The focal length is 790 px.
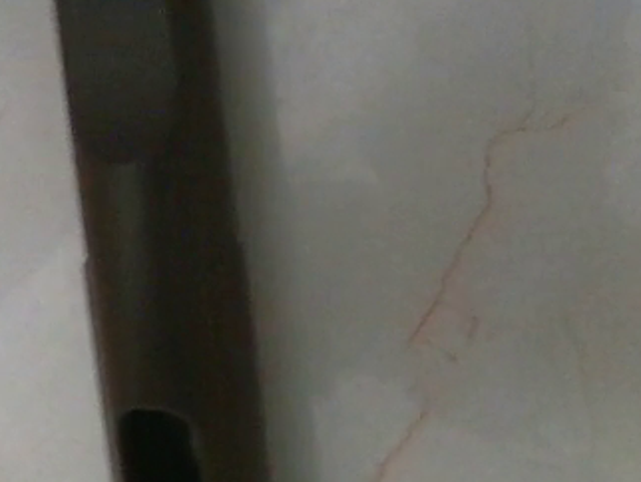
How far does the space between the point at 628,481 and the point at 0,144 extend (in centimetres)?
10.8

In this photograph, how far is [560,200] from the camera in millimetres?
108

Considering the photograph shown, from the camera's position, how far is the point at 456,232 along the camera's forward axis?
112 millimetres

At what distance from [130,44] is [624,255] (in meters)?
0.07

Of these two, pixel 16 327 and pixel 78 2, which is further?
pixel 16 327

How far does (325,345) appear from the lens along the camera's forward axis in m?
0.12

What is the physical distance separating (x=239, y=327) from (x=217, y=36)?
4.2 centimetres

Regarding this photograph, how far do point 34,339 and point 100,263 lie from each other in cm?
3.9

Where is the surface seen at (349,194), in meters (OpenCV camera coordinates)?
(0.004, -0.007, 0.113)

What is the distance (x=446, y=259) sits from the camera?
113 millimetres

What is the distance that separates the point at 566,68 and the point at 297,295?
4.8cm

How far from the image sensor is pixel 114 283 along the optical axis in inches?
3.90

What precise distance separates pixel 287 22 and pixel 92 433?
75 millimetres

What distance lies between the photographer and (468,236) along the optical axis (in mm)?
111

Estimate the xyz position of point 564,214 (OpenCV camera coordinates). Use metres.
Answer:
(0.033, -0.003, 0.108)

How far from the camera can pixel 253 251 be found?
0.12m

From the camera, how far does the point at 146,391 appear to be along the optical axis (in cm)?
10.0

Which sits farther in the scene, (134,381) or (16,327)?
(16,327)

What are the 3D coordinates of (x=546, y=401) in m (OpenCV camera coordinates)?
(0.032, 0.023, 0.114)

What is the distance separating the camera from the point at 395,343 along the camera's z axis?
4.60 inches
